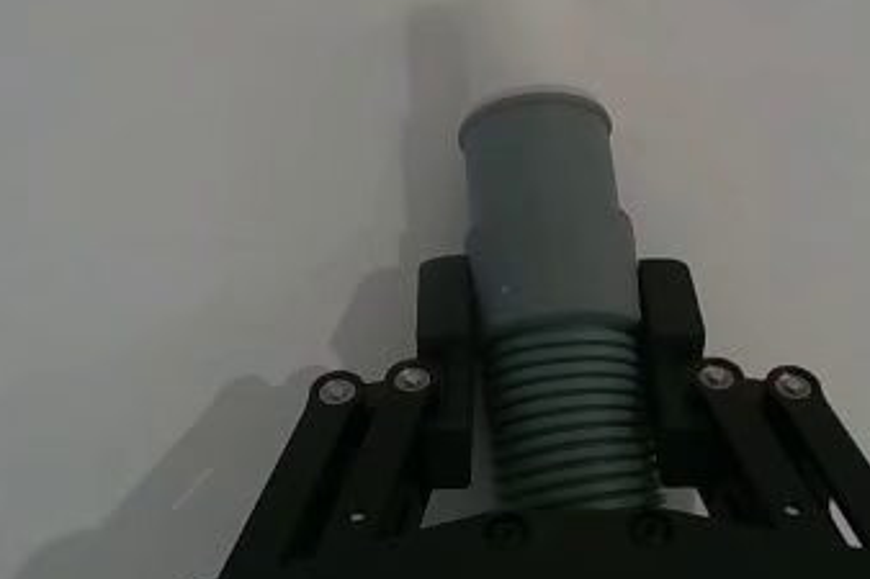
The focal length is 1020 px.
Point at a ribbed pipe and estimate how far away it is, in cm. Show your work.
Position in the image: (564, 400)
Edges: (493, 429), (641, 411)
Size in the image = √((641 − 493)² + (429 − 411)²) = 149 px
True size ≈ 2.1 cm
Distance from the camera = focal length × true size / size in the image = 1020 × 2.1 / 149 = 14.4 cm
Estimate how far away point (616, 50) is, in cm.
18.7
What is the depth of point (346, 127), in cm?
17.6
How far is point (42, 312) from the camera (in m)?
0.157
